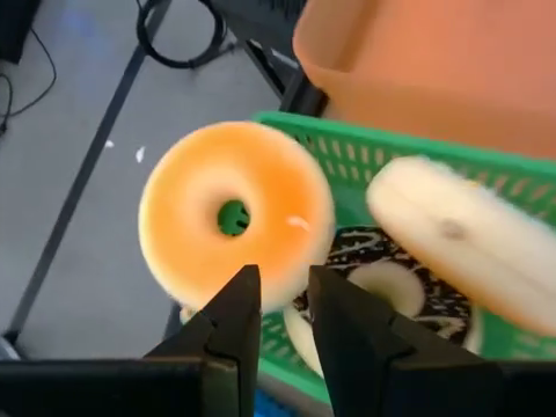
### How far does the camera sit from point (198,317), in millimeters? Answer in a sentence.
The estimated depth of point (198,317) from the camera is 71 mm.

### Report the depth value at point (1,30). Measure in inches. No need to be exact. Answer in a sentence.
In this image, the depth of point (1,30) is roughly 65 in.

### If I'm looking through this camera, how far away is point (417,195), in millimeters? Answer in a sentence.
Point (417,195) lies at roughly 116 mm from the camera.

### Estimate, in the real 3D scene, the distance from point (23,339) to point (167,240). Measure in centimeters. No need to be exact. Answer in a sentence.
The real-world distance between point (23,339) and point (167,240) is approximately 161 cm.

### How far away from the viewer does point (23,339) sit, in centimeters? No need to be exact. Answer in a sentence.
The camera is separated from point (23,339) by 136 cm.

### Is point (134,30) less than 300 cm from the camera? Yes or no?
Yes

